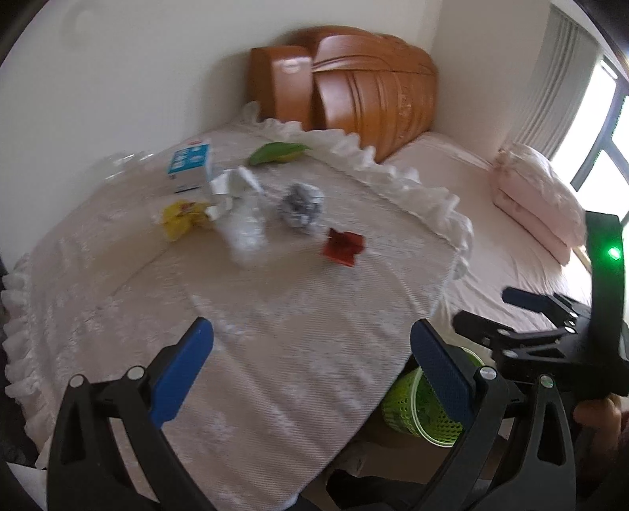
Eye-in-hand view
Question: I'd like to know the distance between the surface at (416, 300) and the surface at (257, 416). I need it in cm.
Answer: ~20.8 cm

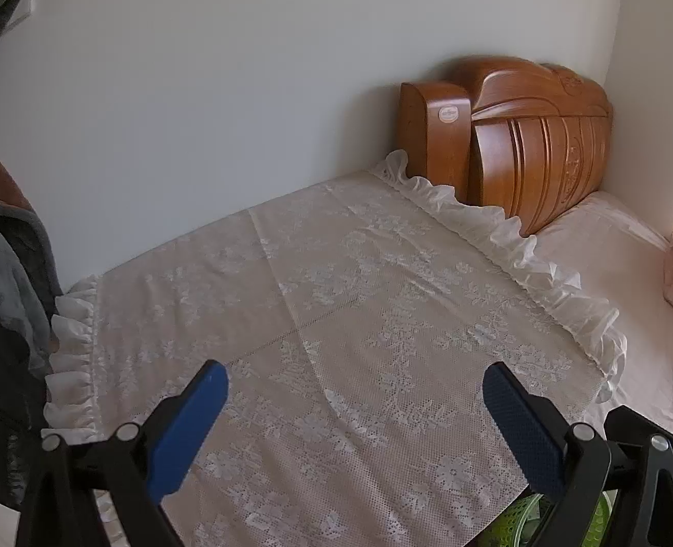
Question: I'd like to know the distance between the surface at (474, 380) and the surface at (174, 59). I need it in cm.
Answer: ~58.9 cm

